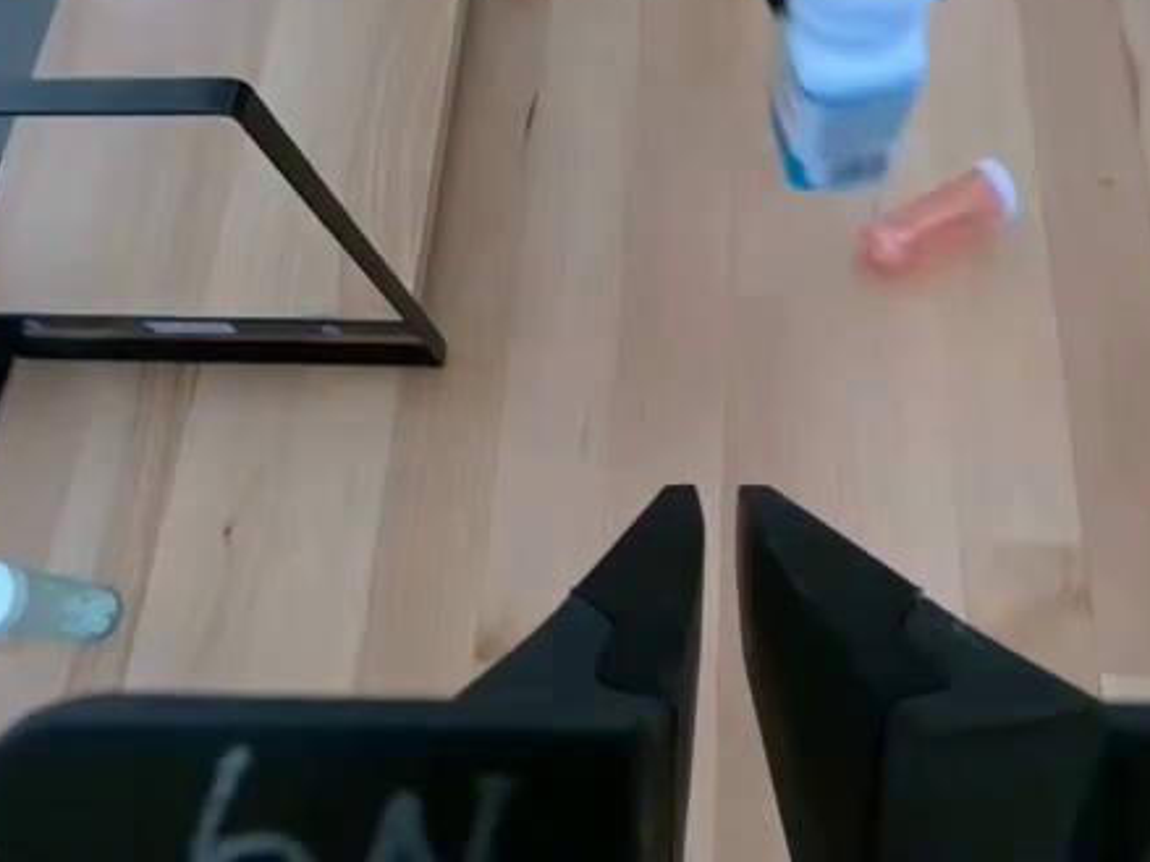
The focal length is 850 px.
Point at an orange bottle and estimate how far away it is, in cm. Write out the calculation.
Position in the image: (939, 213)
Opposite edges: (861, 268), (1016, 184)
Apparent span = √((1016 - 861)² + (268 - 184)²) = 176 px
Real span ≈ 8.0 cm
Depth = focal length · real span / apparent span = 850 · 8.0 / 176 = 38.6 cm
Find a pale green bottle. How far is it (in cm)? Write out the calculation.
Position in the image: (30, 606)
Opposite edges: (28, 639), (29, 569)
Apparent span = √((29 - 28)² + (639 - 569)²) = 70 px
Real span ≈ 2.6 cm
Depth = focal length · real span / apparent span = 850 · 2.6 / 70 = 31.6 cm
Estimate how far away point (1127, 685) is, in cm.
31.1
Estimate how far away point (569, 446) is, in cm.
35.7
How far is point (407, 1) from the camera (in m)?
0.39
